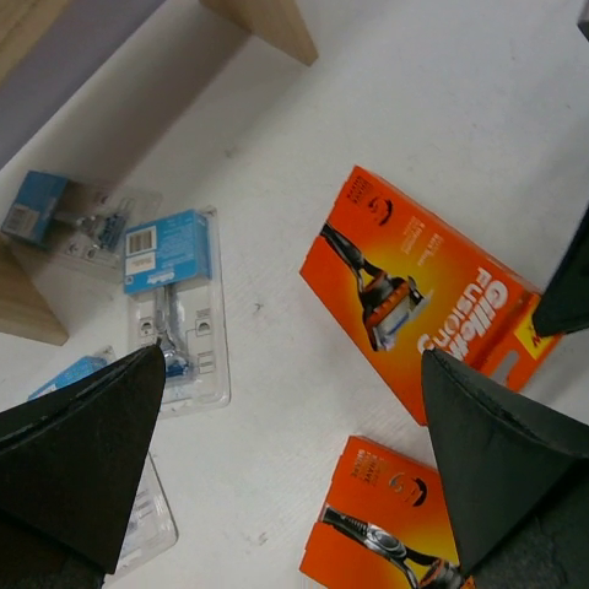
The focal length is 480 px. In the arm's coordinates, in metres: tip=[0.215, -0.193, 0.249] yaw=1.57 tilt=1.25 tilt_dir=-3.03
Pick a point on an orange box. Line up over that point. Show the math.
Orange box: at (382, 530)
Going straight down, the gripper lands at: (410, 424)
Offset right in the image ≈ -0.020 m
Offset up in the image ≈ -0.071 m
Image right, in the arm's axes = (cos(yaw), sin(yaw)) = (cos(1.57), sin(1.57)) = (0.001, 1.000)
Image up, in the arm's axes = (-sin(yaw), cos(yaw)) = (-1.000, 0.001)
Move = offset right * image right + offset up * image up = -0.020 * (0.001, 1.000) + (-0.071) * (-1.000, 0.001) = (0.071, -0.020) m
Goal = tip + move = (0.215, -0.193) + (0.071, -0.020) = (0.286, -0.213) m
Distance to move = sqrt(0.071^2 + (-0.020)^2) = 0.074 m
Lined up before the move (within 0.02 m)? 0.074 >= 0.02, so no
